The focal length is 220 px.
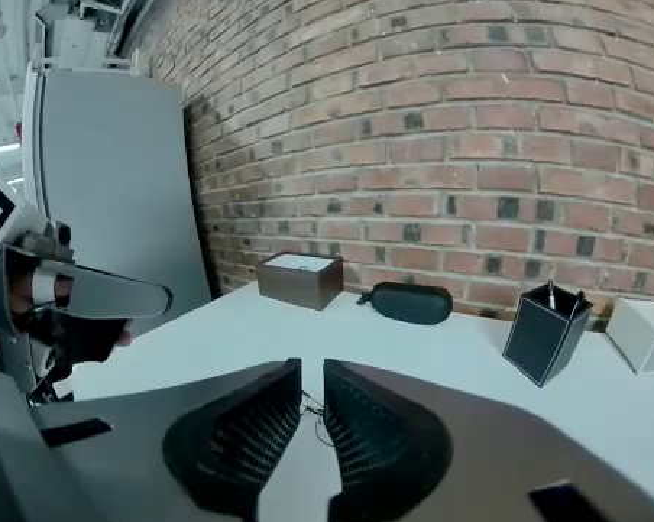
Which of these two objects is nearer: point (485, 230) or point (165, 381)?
point (165, 381)

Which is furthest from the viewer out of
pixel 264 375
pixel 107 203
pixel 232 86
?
pixel 232 86

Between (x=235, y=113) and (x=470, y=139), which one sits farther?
(x=235, y=113)

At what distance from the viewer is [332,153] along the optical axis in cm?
49.0

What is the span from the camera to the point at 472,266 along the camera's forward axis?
42.0cm

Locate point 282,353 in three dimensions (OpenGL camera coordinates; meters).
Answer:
(-0.077, -0.167, -0.370)

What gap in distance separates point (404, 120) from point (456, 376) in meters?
0.475

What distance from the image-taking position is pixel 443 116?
35.5 cm

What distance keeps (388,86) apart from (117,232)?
832 millimetres

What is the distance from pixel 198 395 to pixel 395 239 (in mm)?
476

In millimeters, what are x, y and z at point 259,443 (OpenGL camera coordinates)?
(-26, -74, -72)

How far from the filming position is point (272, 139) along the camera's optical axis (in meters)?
0.555

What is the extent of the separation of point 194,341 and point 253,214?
1.415 feet

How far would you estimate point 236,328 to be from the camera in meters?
0.441

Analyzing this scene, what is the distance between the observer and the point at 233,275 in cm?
83.5

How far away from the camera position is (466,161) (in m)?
0.365

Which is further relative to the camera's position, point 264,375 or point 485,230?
point 485,230

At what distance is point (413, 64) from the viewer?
340 millimetres

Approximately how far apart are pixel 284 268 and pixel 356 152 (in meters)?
0.317

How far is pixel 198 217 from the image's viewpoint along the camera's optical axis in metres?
0.851

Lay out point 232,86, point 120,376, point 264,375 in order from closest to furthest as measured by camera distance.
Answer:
point 264,375 → point 120,376 → point 232,86

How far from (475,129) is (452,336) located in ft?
1.291

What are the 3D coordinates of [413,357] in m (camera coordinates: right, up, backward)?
(0.145, -0.162, -0.340)
